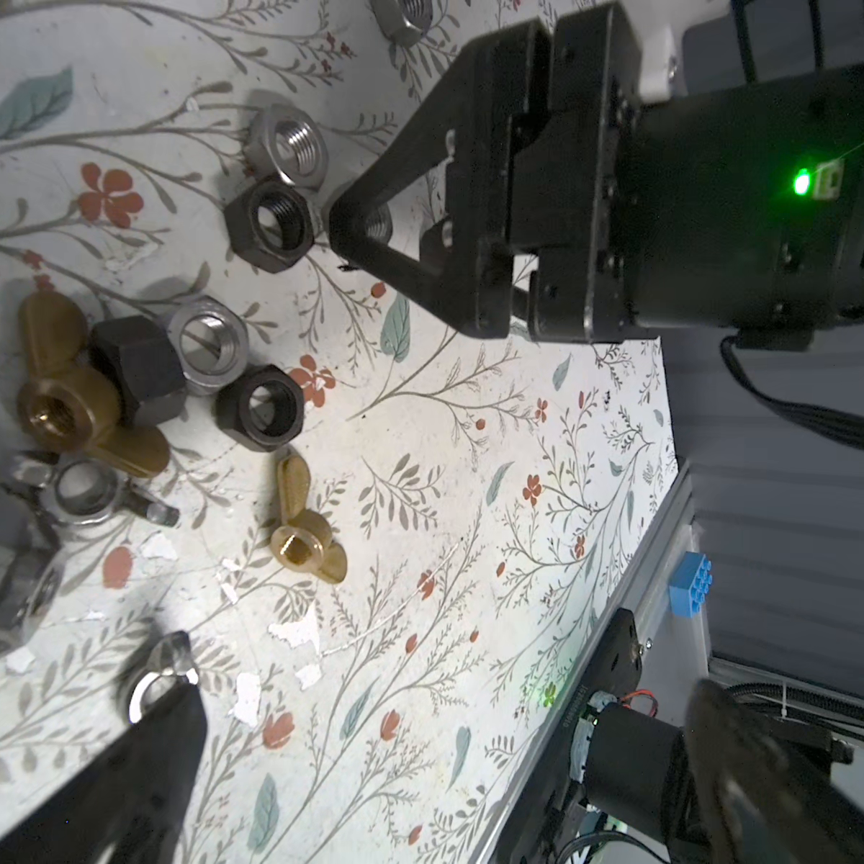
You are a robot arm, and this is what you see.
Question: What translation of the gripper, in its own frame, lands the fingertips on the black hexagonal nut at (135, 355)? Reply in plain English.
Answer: Using the gripper's own axes, the move from the fingertips to the black hexagonal nut at (135, 355) is 7.3 centimeters left, 5.1 centimeters up and 5.1 centimeters forward.

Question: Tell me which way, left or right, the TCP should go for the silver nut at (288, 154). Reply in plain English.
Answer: In this image, the silver nut at (288, 154) sits on the gripper's left.

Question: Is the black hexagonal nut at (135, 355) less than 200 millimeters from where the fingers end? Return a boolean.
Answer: True

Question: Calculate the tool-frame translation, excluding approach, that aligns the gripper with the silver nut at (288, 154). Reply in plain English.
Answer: In gripper coordinates, pointing the fingers straight at the silver nut at (288, 154) calls for a shift of 5.0 centimeters left and 9.3 centimeters up.

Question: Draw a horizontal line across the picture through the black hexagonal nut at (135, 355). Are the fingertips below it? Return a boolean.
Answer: True.

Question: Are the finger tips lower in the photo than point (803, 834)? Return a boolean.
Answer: False.

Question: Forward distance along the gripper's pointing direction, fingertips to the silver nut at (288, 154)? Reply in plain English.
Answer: The forward offset of the silver nut at (288, 154) from the gripper's fingertips along the tool axis is 12.3 centimeters.

